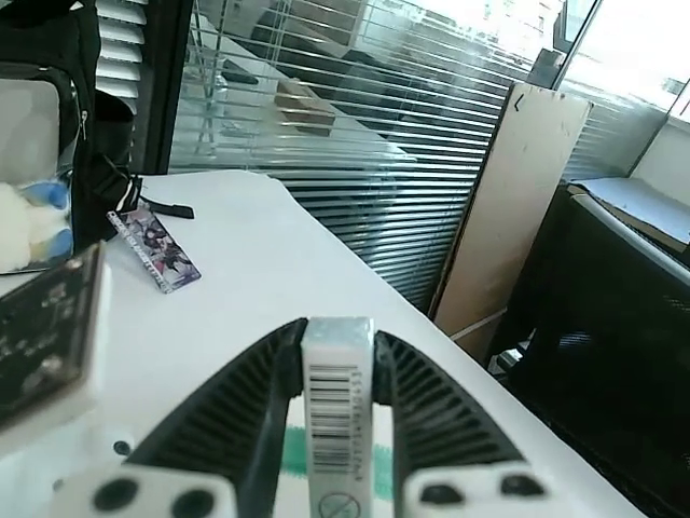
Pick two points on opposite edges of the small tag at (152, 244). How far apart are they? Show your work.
True span ≈ 9.5 cm
Endpoints: (130, 211), (182, 286)
Apparent span = √((182 - 130)² + (286 - 211)²) = 91 px
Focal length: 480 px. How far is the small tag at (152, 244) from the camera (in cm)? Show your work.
Depth = focal length × true span / apparent span = 480 × 9.5 / 91 = 50.1 cm
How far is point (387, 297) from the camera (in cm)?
60.9
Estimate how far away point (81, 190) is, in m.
0.443
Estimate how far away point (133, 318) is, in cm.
43.9
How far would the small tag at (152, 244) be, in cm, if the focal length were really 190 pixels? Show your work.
Depth = focal length × true span / apparent span = 190 × 9.5 / 91 = 19.8 cm
